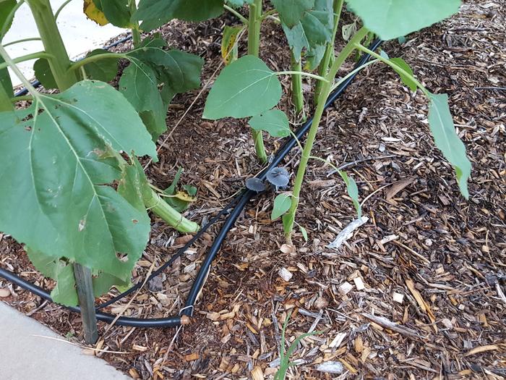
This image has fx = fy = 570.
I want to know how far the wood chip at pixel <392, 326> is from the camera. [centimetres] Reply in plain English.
Looking through the camera, the wood chip at pixel <392, 326> is about 87.5 cm away.

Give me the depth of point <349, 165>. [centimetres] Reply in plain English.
The camera sees point <349, 165> at a depth of 106.9 cm.

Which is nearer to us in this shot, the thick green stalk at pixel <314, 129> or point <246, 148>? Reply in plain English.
Between the thick green stalk at pixel <314, 129> and point <246, 148>, the one closer to the camera is the thick green stalk at pixel <314, 129>.

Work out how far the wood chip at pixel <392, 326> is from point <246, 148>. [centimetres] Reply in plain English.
The distance from the wood chip at pixel <392, 326> to point <246, 148> is 45.1 cm.

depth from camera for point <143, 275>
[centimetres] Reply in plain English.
The image puts point <143, 275> at a depth of 96.5 cm.

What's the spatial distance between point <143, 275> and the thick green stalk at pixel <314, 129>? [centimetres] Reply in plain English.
The straight-line distance between point <143, 275> and the thick green stalk at pixel <314, 129> is 39.2 cm.

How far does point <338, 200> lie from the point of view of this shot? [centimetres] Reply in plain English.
The camera is separated from point <338, 200> by 102.3 cm.

